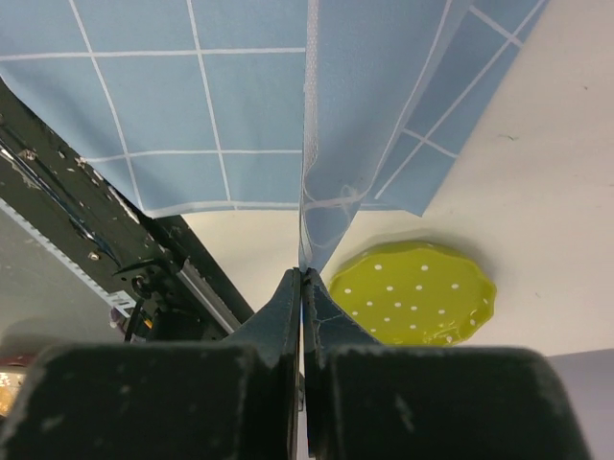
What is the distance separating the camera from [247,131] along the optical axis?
12.29 inches

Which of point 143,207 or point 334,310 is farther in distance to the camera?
point 143,207

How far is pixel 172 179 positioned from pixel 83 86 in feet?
0.329

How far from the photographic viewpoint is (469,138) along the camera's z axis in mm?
305

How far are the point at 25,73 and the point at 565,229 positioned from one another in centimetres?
49.0

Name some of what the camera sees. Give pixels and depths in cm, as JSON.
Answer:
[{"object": "yellow-green plate", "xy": [413, 292], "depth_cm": 42.3}]

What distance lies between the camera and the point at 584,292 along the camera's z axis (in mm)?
422

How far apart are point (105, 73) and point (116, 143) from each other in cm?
6.0

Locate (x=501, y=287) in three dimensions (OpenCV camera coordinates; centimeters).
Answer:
(22.1, 6.3, 42.2)

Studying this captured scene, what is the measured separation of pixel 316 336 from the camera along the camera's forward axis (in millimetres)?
81

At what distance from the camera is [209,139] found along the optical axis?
1.047ft

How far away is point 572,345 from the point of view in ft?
1.614

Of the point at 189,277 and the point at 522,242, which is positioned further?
the point at 189,277

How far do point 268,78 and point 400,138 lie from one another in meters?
0.112

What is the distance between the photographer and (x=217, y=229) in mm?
389

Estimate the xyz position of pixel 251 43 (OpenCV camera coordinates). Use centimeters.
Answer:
(-3.9, -13.4, 26.6)

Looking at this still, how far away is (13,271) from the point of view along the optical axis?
44.5 centimetres

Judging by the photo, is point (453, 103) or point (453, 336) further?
point (453, 336)
